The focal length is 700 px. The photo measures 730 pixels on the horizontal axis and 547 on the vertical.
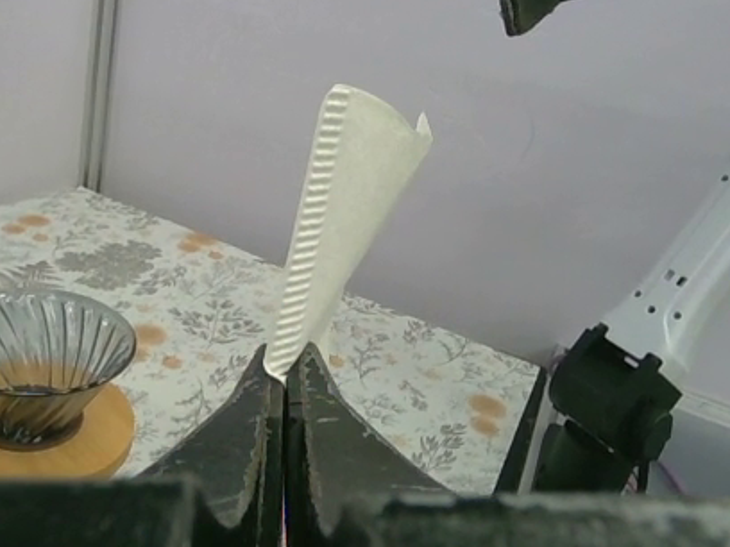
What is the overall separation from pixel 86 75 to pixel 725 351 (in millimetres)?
912

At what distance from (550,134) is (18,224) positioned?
0.663 metres

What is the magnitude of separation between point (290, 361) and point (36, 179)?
37.77 inches

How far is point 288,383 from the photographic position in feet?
0.392

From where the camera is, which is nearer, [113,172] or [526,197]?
[526,197]

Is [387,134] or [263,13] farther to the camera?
[263,13]

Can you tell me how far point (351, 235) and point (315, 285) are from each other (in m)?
0.012

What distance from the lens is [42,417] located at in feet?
1.157

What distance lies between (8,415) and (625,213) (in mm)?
702

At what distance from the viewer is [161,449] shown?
54.8cm

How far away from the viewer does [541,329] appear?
90.2cm

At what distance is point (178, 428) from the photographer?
1.899 ft

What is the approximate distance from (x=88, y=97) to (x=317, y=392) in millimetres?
1016

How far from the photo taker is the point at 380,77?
87.9cm

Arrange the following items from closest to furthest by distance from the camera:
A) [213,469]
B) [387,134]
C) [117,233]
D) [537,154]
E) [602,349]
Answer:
[213,469] → [387,134] → [602,349] → [537,154] → [117,233]

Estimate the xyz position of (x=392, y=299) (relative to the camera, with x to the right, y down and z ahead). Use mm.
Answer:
(35, 35, 950)

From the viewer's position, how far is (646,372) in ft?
1.767

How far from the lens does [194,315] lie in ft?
2.478

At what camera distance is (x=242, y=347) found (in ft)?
2.363

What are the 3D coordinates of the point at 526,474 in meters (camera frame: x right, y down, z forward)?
(0.143, 0.180, 0.644)

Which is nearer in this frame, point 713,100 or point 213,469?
point 213,469

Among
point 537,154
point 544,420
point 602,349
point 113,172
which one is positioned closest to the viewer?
point 602,349

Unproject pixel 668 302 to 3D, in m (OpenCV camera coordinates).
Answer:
(0.227, 0.022, 0.551)
